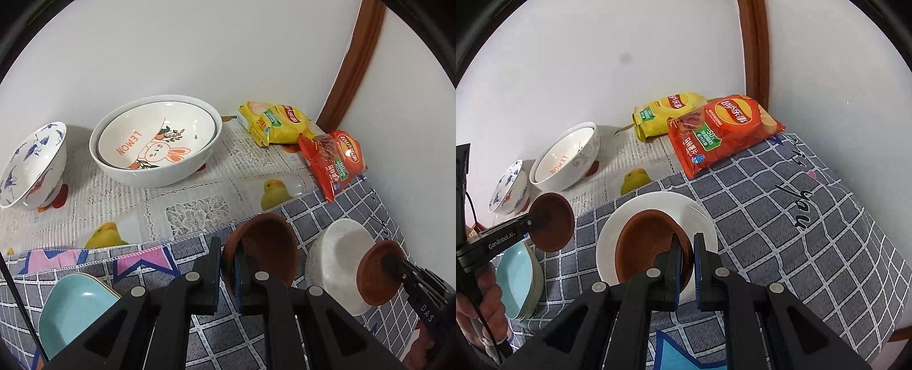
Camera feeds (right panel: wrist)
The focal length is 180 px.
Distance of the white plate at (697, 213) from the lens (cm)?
roughly 17.4 cm
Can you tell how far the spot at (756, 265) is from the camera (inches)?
roughly 6.5 in
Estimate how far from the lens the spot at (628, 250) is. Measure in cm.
roughly 12.5 cm
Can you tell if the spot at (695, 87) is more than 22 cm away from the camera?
yes
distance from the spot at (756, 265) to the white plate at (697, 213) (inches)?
roughly 3.3 in
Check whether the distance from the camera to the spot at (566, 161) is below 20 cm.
no
